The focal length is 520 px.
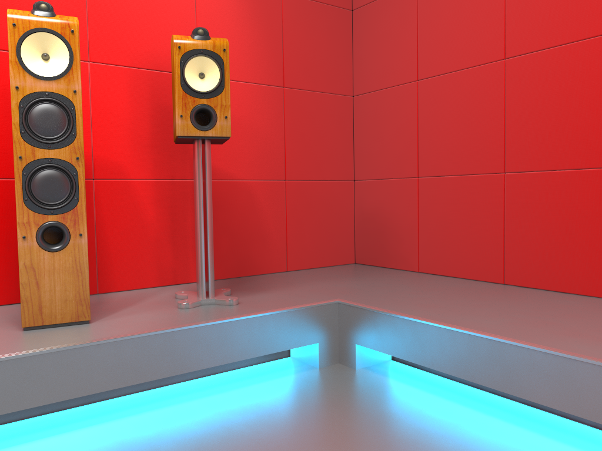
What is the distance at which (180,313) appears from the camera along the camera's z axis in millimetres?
1874

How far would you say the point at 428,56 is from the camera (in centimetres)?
263

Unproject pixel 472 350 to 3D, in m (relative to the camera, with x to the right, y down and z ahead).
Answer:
(0.51, 0.37, 1.55)

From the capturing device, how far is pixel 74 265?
1.71 meters

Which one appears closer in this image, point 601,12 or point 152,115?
point 601,12

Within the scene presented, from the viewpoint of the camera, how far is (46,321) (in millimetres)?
1679

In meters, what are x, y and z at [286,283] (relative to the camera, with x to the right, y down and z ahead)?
(-0.07, 0.28, 2.48)

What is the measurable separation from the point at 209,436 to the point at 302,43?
214cm

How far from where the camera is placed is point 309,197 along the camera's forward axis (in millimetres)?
2933

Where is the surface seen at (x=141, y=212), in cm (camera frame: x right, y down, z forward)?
(-73, -6, 237)

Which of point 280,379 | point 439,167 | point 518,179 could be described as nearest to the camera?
point 280,379

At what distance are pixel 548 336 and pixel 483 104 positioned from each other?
126 centimetres

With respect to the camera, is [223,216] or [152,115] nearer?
[152,115]

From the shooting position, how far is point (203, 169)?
6.80 ft

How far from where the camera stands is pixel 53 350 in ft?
4.74

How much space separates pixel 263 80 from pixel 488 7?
1132 mm

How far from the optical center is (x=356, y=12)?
3.04 meters

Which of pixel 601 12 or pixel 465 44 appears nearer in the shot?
pixel 601 12

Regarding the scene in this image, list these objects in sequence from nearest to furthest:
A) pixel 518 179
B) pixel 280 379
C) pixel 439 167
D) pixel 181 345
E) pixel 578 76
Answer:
pixel 181 345 → pixel 280 379 → pixel 578 76 → pixel 518 179 → pixel 439 167

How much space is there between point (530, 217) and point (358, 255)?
1121 mm

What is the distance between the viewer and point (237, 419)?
156cm

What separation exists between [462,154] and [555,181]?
1.57ft

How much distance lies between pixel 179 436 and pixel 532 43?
2.02 meters
